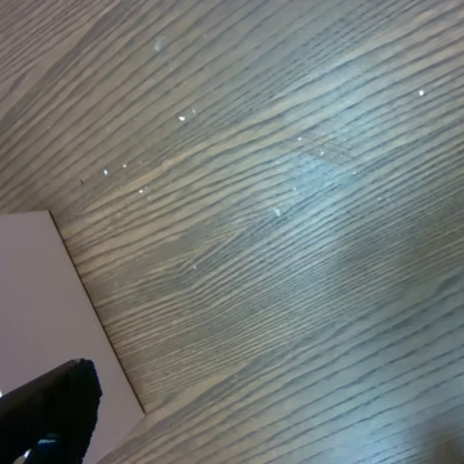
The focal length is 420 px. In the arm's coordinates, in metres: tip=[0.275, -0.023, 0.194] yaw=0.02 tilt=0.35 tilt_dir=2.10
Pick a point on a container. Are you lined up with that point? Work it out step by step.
Container: pixel (12, 297)
Spot straight below the gripper: (343, 245)
Offset right in the picture ≈ -0.214 m
Offset up in the picture ≈ -0.033 m
Picture right, in the arm's axes = (cos(yaw), sin(yaw)) = (cos(0.02), sin(0.02)) = (1.000, 0.020)
Picture up, in the arm's axes = (-sin(yaw), cos(yaw)) = (-0.020, 1.000)
Move = offset right * picture right + offset up * picture up = -0.214 * (1.000, 0.020) + (-0.033) * (-0.020, 1.000) = (-0.213, -0.037) m
Goal = tip + move = (0.275, -0.023) + (-0.213, -0.037) = (0.062, -0.060) m
Distance to move = sqrt((-0.213)^2 + (-0.037)^2) = 0.216 m
Lined up (within 0.02 m)? 0.216 >= 0.02, so no
